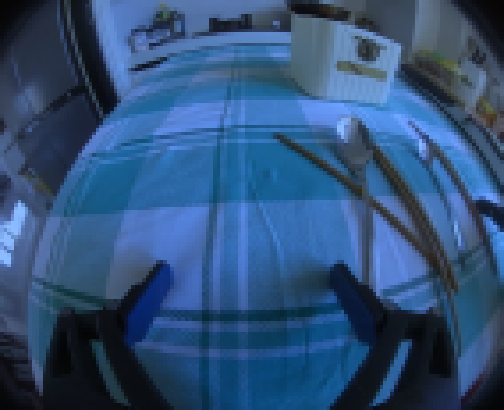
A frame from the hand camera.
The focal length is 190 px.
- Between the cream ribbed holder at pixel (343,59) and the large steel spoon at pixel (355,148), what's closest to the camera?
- The large steel spoon
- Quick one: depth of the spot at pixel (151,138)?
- 19.4 cm
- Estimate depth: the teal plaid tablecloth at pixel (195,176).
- 15.7 cm
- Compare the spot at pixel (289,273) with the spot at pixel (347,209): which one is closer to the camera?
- The spot at pixel (289,273)
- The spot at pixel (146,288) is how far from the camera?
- 8.0 cm
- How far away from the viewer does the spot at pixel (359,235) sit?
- 12.2 cm
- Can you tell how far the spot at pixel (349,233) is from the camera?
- 12.4 cm
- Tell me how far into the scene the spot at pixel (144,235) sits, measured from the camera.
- 12.7 cm
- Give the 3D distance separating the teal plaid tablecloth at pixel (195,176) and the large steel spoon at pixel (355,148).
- 14.7 cm
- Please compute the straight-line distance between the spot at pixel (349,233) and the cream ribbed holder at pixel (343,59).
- 22.7 cm
